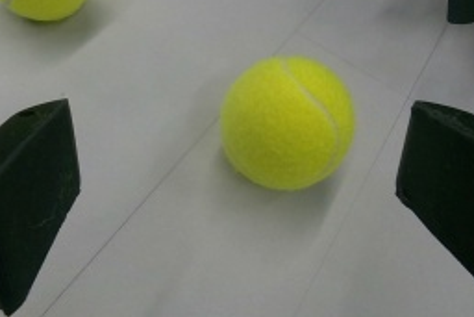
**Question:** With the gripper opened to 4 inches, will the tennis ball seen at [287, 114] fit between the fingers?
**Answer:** Yes.

